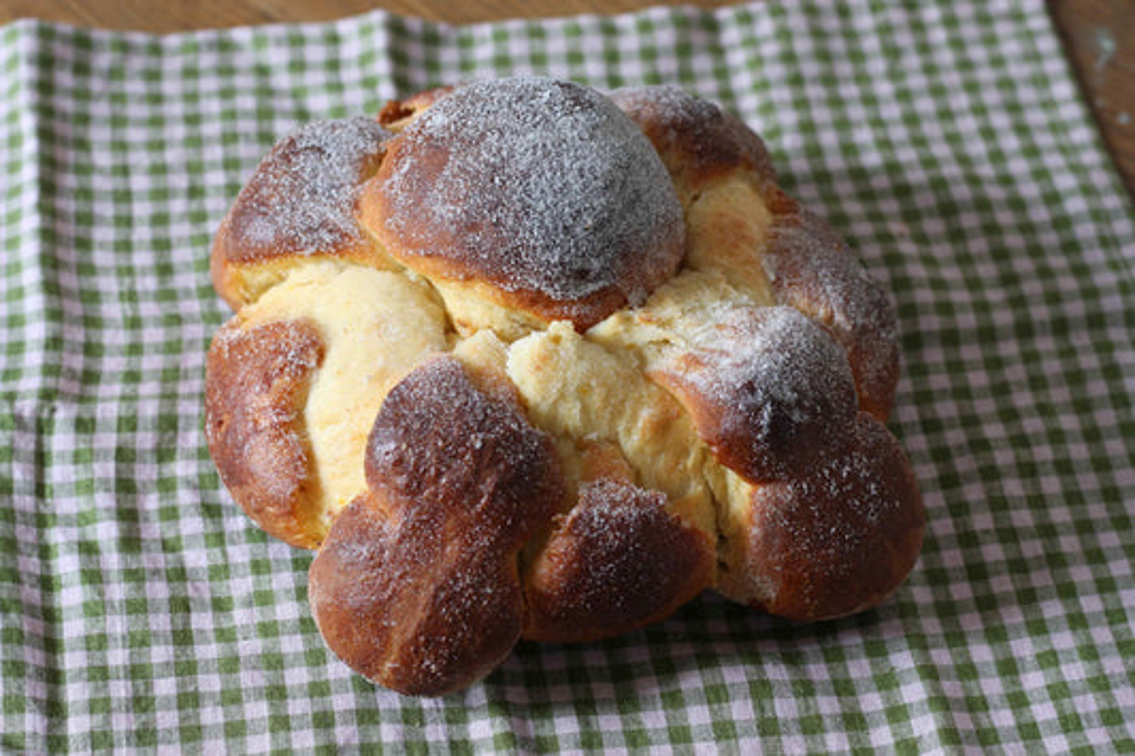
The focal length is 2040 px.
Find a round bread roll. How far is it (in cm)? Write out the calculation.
Position in the image: (552, 378)
Edge pixels: (233, 320), (897, 448)
Size in pixels = sqrt((897 - 233)^2 + (448 - 320)^2) = 676 px
Physical size: about 20.5 cm
Distance = focal length * physical size / size in pixels = 2040 * 20.5 / 676 = 61.9 cm
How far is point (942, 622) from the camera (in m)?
0.67
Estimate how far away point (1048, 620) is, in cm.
67.4
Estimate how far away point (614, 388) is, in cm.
60.9
